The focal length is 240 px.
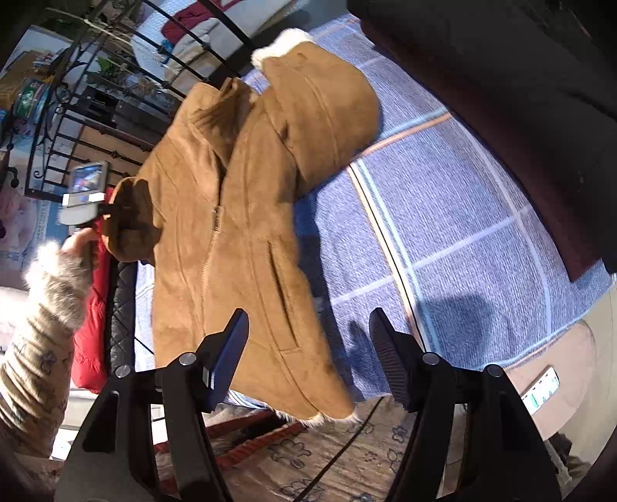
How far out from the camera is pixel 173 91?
105.4 cm

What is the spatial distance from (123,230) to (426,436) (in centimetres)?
48.5

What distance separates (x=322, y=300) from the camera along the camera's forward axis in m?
0.276

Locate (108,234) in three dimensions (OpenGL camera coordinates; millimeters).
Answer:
(-349, 28, -301)

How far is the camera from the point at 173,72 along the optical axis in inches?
38.24

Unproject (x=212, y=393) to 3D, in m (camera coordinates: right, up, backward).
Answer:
(-0.033, -0.049, -0.066)

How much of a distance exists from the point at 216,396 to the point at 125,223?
42.8 centimetres

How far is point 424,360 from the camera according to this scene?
0.073 m

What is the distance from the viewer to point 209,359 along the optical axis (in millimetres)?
76

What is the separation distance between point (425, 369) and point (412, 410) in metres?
0.016

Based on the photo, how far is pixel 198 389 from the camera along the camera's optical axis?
0.064 metres

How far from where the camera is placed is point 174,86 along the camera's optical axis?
103.4 cm

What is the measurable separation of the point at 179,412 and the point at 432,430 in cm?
7.1

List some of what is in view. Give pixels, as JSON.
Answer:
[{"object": "blue blanket", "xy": [463, 216]}]

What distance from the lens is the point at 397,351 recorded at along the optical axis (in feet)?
0.271
